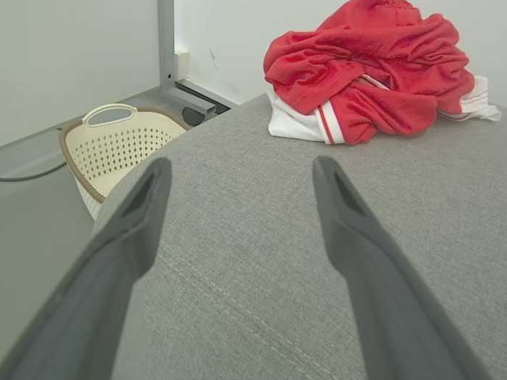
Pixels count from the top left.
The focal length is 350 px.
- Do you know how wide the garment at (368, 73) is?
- Approximately 0.138 m
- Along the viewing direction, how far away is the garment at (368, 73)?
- Approximately 0.362 m
